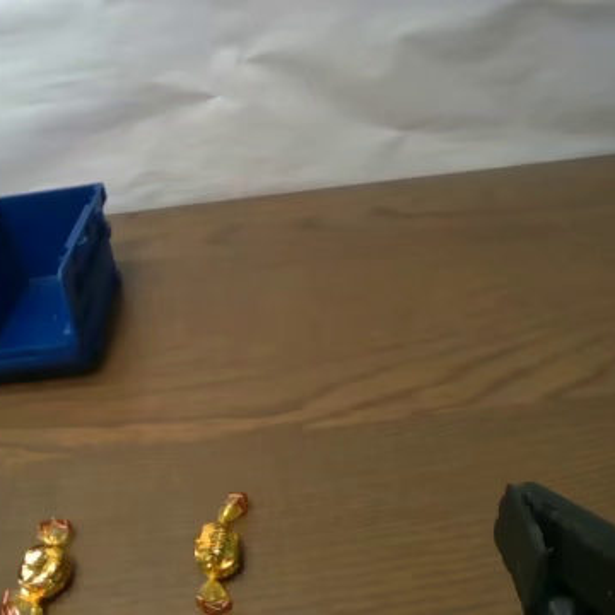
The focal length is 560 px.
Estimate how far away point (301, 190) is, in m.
0.596
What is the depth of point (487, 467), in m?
0.290
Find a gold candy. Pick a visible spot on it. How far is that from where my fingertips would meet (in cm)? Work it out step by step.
Where the fingertips would meet: pixel (246, 484), depth ≈ 9.9 cm
Gold candy: pixel (219, 557), depth ≈ 25.5 cm
Forward = object depth − fingertip depth = 25.5 − 9.9 = 15.6 cm
Right of the fingertips ≈ -1.2 cm
Down from the fingertips ≈ 8.2 cm
Total distance = √(forward² + right² + down²) = √(15.6² + (-1.2)² + 8.2²) = 17.7 cm
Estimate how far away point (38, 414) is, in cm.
35.9
